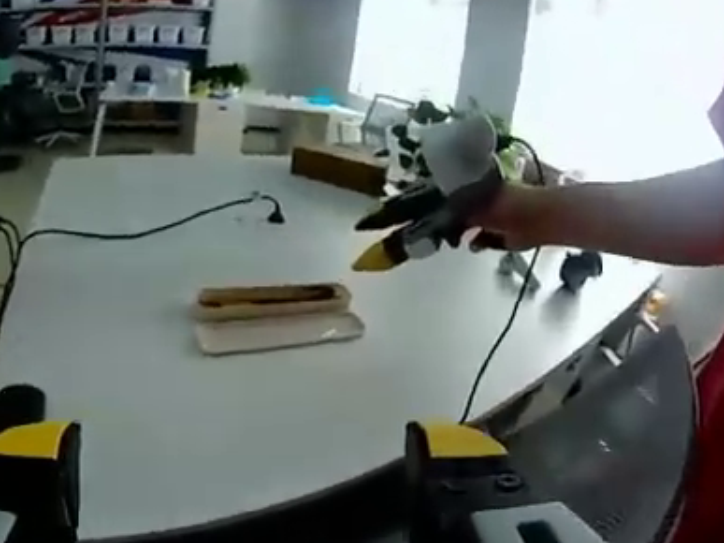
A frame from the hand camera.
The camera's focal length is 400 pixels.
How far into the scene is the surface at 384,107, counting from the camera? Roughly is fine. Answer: 3.6 m.
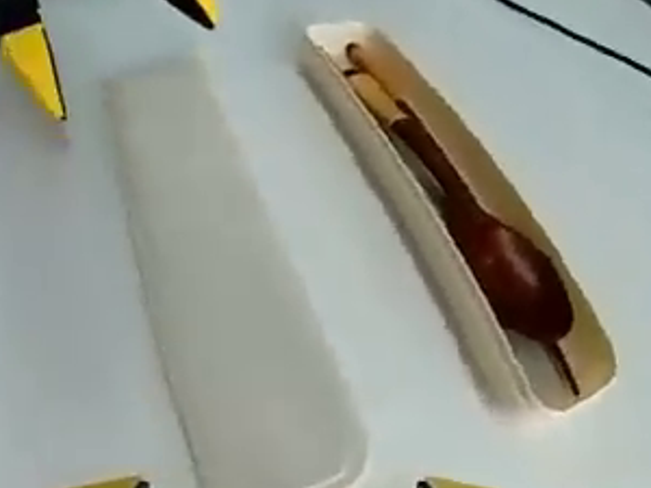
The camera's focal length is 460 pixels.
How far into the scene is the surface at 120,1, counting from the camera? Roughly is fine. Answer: 0.3 m.
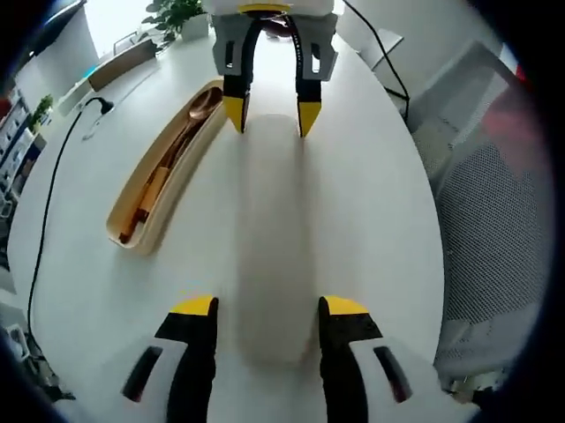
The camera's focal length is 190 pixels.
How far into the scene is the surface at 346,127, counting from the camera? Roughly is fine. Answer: 0.2 m.
